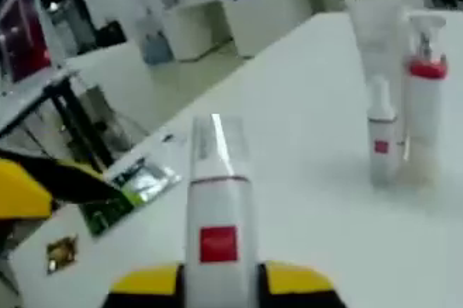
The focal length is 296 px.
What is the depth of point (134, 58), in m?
1.950
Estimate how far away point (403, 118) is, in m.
0.253
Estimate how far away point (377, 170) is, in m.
0.280
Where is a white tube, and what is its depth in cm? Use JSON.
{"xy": [218, 246], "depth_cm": 10.4}
